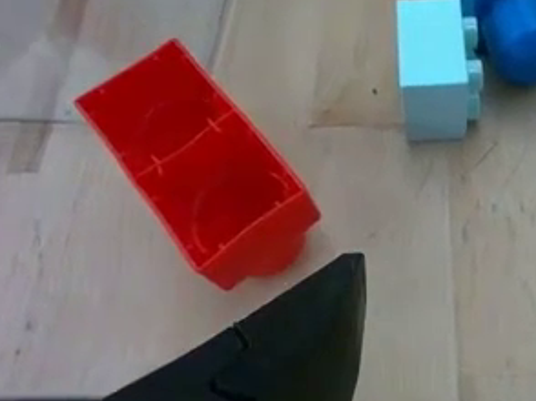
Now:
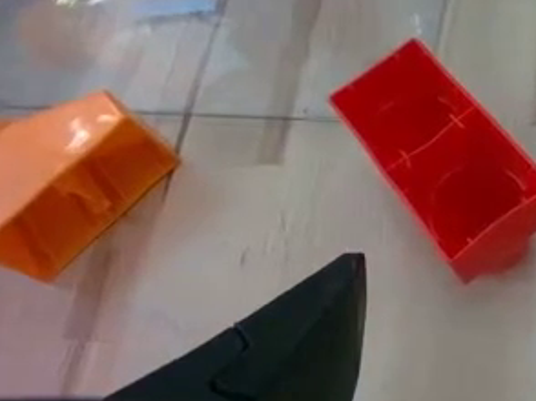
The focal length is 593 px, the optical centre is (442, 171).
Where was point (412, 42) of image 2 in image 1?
[172, 44]
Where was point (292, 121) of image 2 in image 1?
[53, 124]
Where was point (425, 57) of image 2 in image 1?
[186, 60]
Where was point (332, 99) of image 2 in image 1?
[79, 102]
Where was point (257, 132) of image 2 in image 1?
[11, 136]
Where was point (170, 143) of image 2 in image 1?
out of view
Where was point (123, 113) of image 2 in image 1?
out of view
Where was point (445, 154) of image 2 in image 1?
[203, 159]
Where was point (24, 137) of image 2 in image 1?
out of view
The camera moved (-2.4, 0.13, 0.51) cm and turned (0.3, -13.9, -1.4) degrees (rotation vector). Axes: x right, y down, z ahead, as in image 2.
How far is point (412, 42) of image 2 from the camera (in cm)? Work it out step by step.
Match in image 1: (172, 44)
Lens distortion: small
Corrected for the turn = (172, 44) rotated by (-0.3, 13.9, 1.4) degrees = (334, 52)
Disparity in x = 334 − 412 = -78 px
Pixels from centre = 334 − 442 = -108 px
Depth = (focal length × move right − pixels from centre × move ahead) ÷ disparity = (593 × (-2.4) − (-108) × 0.51) ÷ (-78) = (-1423.2 − (-55.08)) ÷ (-78) = -1368.12 ÷ (-78) = 17.5 cm
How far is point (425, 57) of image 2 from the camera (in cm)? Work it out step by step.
Match in image 1: (186, 60)
Lens distortion: small
Corrected for the turn = (186, 60) rotated by (-0.3, 13.9, 1.4) degrees = (346, 67)
Disparity in x = 346 − 425 = -79 px
Pixels from centre = 346 − 442 = -96 px
Depth = (focal length × move right − pixels from centre × move ahead) ÷ disparity = (593 × (-2.4) − (-96) × 0.51) ÷ (-79) = (-1423.2 − (-48.96)) ÷ (-79) = -1374.24 ÷ (-79) = 17.4 cm
